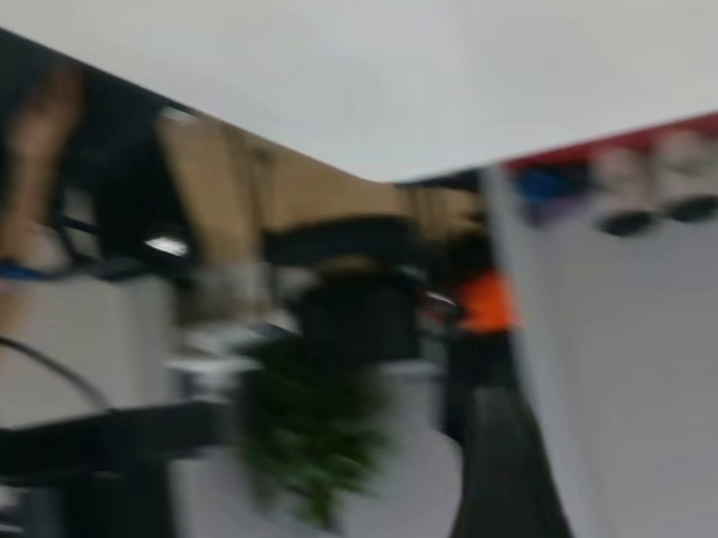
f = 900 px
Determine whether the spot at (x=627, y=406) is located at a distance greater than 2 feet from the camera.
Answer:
Yes.
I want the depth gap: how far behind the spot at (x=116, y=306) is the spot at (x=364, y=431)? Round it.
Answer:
9 feet.
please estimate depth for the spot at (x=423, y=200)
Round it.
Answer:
11 feet.
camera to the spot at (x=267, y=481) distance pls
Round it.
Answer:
18 feet.
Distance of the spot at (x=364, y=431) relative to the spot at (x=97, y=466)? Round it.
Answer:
16 feet.
